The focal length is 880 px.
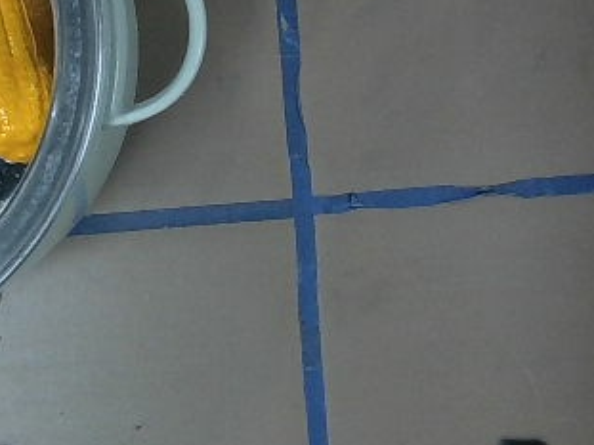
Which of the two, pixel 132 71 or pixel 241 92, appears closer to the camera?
pixel 132 71

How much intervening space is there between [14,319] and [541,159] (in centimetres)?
27.8

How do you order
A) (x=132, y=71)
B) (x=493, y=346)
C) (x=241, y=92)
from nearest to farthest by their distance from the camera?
(x=132, y=71)
(x=241, y=92)
(x=493, y=346)

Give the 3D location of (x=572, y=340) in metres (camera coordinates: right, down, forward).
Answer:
(0.139, 0.059, 0.476)

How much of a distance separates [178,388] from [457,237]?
0.530ft

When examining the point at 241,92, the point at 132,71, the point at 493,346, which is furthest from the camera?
the point at 493,346

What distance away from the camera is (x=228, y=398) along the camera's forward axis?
46.4 centimetres

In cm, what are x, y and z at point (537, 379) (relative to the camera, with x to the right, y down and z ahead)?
(12.2, 7.9, 47.8)

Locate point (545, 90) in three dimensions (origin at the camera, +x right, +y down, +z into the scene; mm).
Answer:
(122, -66, 451)

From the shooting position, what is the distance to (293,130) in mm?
442

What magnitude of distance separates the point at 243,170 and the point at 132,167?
0.056 m

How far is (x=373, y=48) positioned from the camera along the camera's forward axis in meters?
0.438

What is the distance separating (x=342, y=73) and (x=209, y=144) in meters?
0.075

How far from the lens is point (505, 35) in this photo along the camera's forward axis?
17.46 inches

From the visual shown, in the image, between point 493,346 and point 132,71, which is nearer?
point 132,71

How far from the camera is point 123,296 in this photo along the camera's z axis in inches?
17.67

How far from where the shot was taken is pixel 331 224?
45.3cm

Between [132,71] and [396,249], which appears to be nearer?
[132,71]

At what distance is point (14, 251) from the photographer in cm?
31.7

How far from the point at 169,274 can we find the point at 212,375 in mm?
58

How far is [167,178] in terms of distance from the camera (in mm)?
440

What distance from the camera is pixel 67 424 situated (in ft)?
1.503

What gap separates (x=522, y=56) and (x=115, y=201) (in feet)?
0.704
